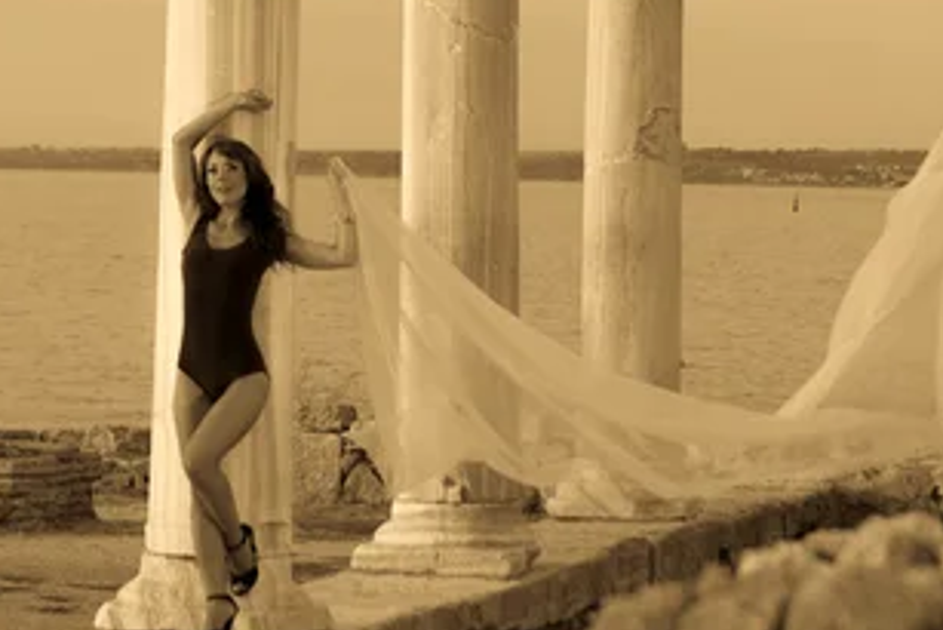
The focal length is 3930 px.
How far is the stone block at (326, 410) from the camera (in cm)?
2379.7
